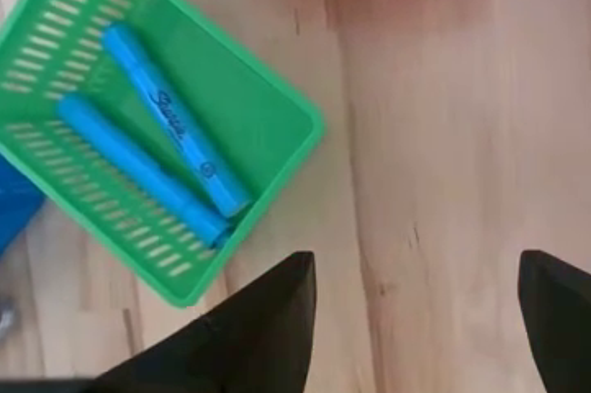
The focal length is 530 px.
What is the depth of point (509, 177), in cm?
26.8
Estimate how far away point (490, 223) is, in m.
0.272
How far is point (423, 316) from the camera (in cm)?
28.2
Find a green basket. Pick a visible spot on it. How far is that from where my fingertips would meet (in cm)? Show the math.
Where the fingertips would meet: pixel (423, 279), depth ≈ 11.0 cm
Green basket: pixel (45, 43), depth ≈ 26.3 cm
Ahead = object depth − fingertip depth = 26.3 − 11.0 = 15.3 cm
Right of the fingertips ≈ -17.5 cm
Down from the fingertips ≈ -9.1 cm
Total distance = √(ahead² + right² + down²) = √(15.3² + (-17.5)² + (-9.1)²) = 25.0 cm
